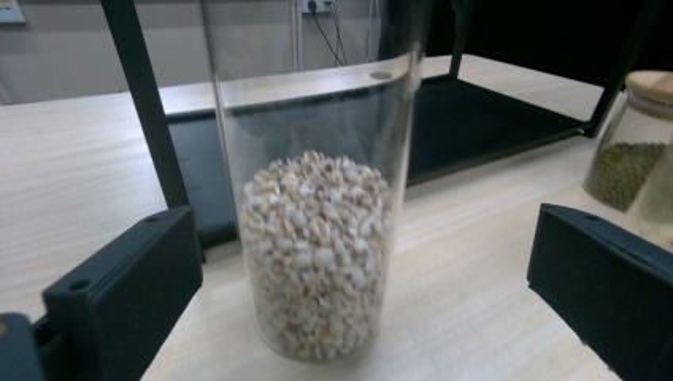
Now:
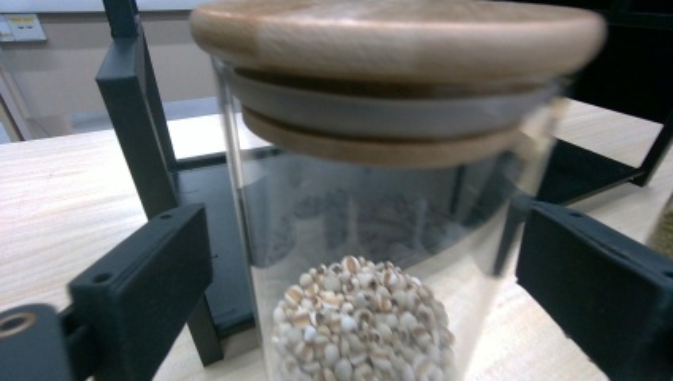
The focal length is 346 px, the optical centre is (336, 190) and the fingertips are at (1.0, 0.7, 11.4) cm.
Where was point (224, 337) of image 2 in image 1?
[207, 247]
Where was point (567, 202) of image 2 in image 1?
[522, 147]
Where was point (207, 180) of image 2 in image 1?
[193, 132]
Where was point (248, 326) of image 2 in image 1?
[230, 237]
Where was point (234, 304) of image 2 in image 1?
[216, 217]
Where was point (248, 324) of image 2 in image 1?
[230, 234]
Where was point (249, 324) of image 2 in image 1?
[231, 234]
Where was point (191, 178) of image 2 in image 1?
[177, 131]
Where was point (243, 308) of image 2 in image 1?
[225, 218]
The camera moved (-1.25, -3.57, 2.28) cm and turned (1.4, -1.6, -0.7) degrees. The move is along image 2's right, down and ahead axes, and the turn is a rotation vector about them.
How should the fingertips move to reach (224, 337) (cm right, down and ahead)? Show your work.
Match in image 1: (207, 247)
Lens distortion: small
Corrected for the turn = (207, 247) rotated by (-1.4, 1.6, 0.7) degrees = (217, 254)
Parallax in y = 254 - 337 = -83 px
Pixels from centre = 254 - 190 = 64 px
Depth = (focal length * move down - pixels from centre * move ahead) / parallax = (346 * (-3.57) - 64 * 2.28) / (-83) = (-1235.22 - 145.92) / (-83) = -1381.14 / (-83) = 16.6 cm
Right of the camera = (x - centre x) * depth / focal length = (224 - 336) * 16.6 / 346 = -5.4 cm
Down from the camera = (y - centre y) * depth / focal length = (337 - 190) * 16.6 / 346 = 7.1 cm
From the fingertips = (right, down, depth) - fingertips = (-5.4, 7.1, 16.6) - (1.0, 0.7, 11.4) = (-6.4, 6.4, 5.2) cm
If I closed now, would that point be between the fingertips? no
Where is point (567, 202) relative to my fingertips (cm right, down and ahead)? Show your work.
Match in image 1: (522, 147)
Lens distortion: small
Corrected for the turn = (522, 147) rotated by (-1.4, 1.6, 0.7) degrees = (535, 157)
Parallax in y = 157 - 202 = -45 px
Pixels from centre = 157 - 190 = -33 px
Depth = (focal length * move down - pixels from centre * move ahead) / parallax = (346 * (-3.57) - (-33) * 2.28) / (-45) = (-1235.22 - (-75.24)) / (-45) = -1159.98 / (-45) = 25.8 cm
Right of the camera ≈ 17.4 cm
Down from the camera ≈ 0.9 cm
From the fingertips = (right, down, depth) - fingertips = (17.4, 0.9, 25.8) - (1.0, 0.7, 11.4) = (16.4, 0.2, 14.4) cm
If I closed now, would that point be between the fingertips? no
